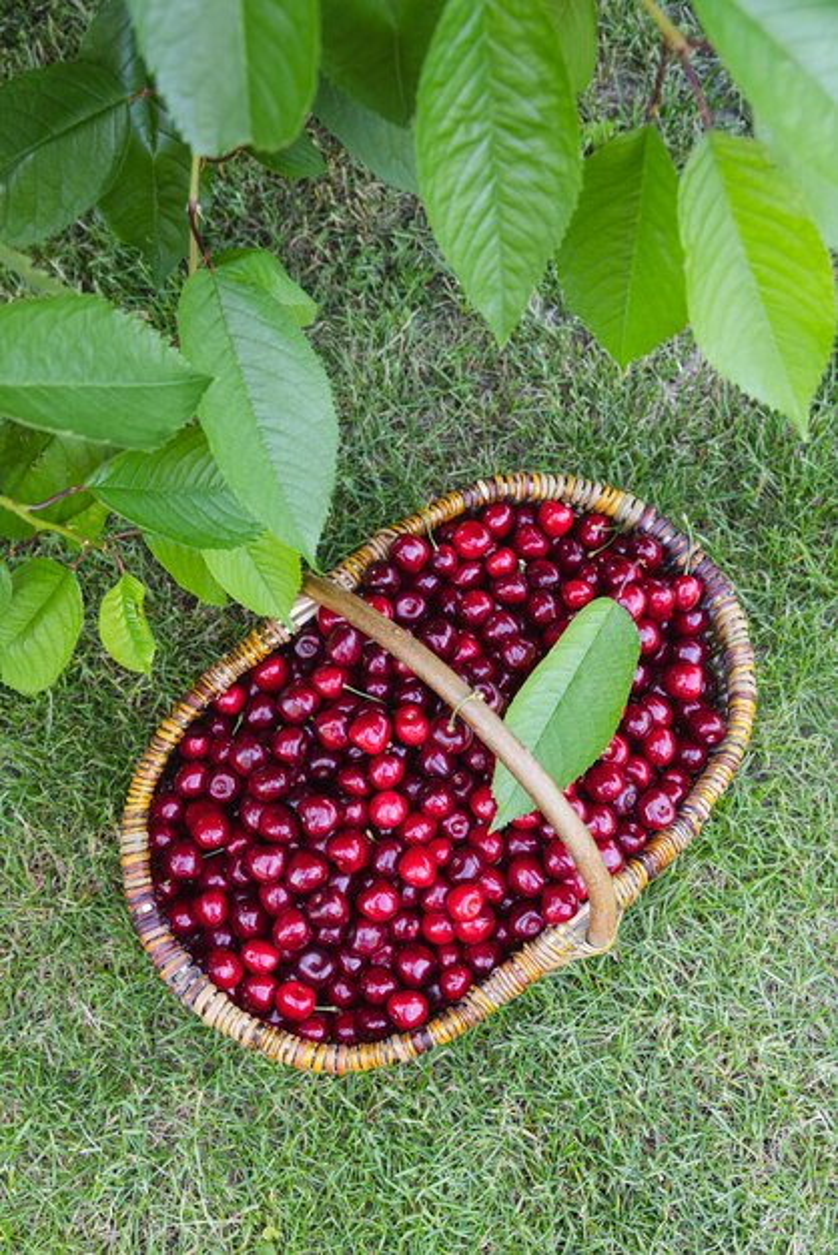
In the real world, how long is the wicker basket? (in cm) -> 41.6 centimeters
The pile of red cherry or the green leaf on cherries @ <572, 702>: which one is nearer the camera? -> the green leaf on cherries
Set the gripper width for the pile of red cherry: how wide is it? (in cm) -> 23.6 centimeters
What is the length of the basket handle at its widest or tallest, whichever is longer? (in cm) -> 25.7 centimeters
Identify the one closer to the camera: the green leaf @ <263, 401> or the basket handle. -> the green leaf
What would a ruler say the green leaf on cherries @ <572, 702> is, lengthwise? (in cm) -> 11.8 centimeters
